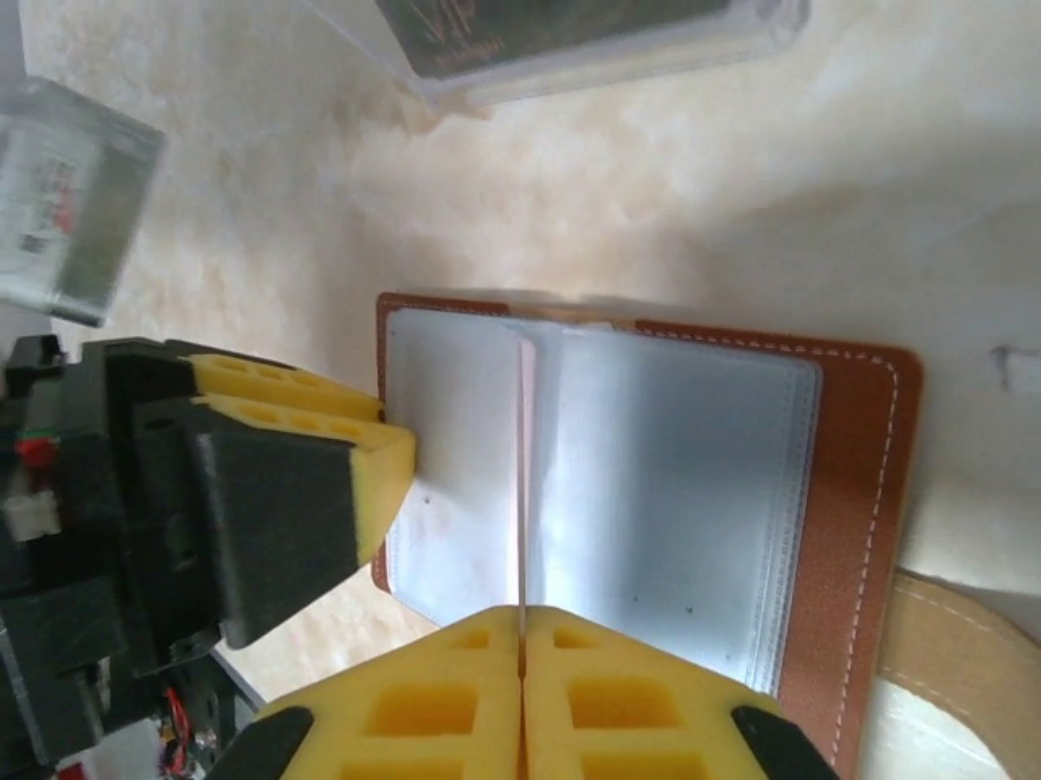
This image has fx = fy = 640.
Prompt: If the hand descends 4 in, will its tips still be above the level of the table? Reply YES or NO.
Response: NO.

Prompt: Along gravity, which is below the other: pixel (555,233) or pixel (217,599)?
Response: Pixel (555,233).

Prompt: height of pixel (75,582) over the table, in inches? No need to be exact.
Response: 4 in.

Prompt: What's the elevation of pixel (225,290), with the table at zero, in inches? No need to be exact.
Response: 0 in.

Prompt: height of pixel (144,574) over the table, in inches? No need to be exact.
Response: 3 in.

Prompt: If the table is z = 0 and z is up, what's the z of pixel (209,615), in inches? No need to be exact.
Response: 3 in.

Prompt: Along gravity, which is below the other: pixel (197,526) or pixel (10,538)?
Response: Pixel (197,526).

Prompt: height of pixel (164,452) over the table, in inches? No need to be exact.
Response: 3 in.

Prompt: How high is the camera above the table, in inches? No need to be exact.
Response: 5 in.

